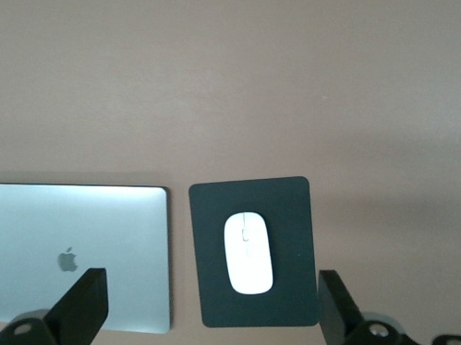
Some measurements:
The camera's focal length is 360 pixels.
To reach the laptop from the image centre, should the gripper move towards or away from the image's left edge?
towards
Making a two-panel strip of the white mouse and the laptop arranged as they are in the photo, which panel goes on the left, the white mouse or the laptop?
the laptop
